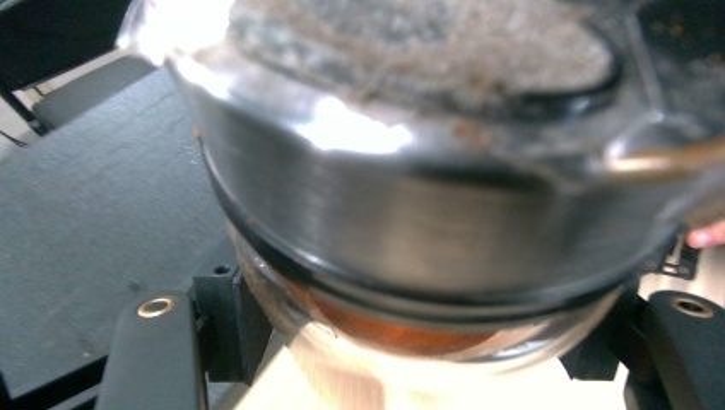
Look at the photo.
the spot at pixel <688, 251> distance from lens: 39.0 cm
